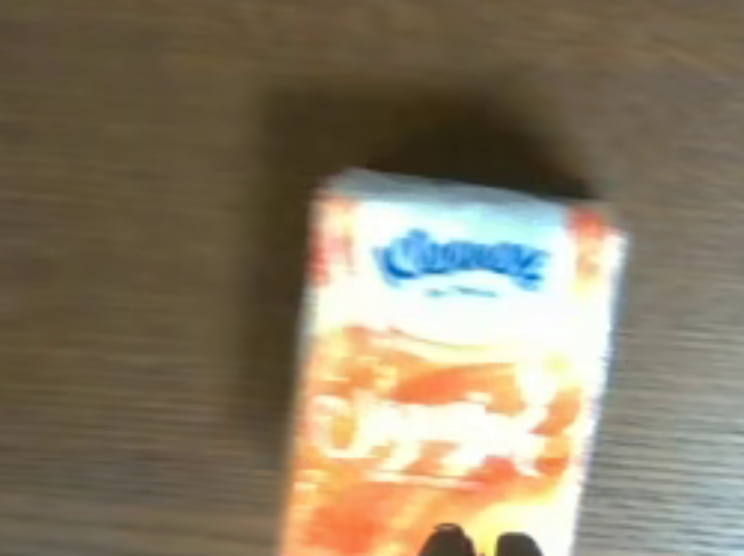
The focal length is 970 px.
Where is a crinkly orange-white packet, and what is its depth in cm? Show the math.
Location: (462, 275)
Edges: (301, 365), (596, 403)
Size in the image = √((596 − 301)² + (403 − 365)²) = 297 px
Physical size ≈ 5.2 cm
Distance from the camera = focal length × physical size ÷ size in the image = 970 × 5.2 ÷ 297 = 17.0 cm
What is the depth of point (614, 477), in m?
0.204
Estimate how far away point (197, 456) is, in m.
0.201
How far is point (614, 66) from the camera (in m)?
0.185
